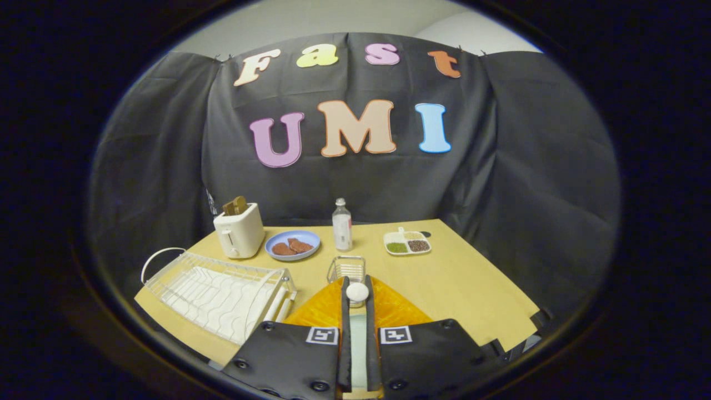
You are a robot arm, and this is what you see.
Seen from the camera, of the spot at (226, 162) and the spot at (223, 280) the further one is the spot at (226, 162).
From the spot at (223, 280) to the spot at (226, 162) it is 28.9 inches.
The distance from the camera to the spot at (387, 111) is 28.7 inches.
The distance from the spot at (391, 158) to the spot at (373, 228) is 14.8 inches.
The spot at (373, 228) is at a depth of 29.9 inches.
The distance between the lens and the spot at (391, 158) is 31.5 inches.
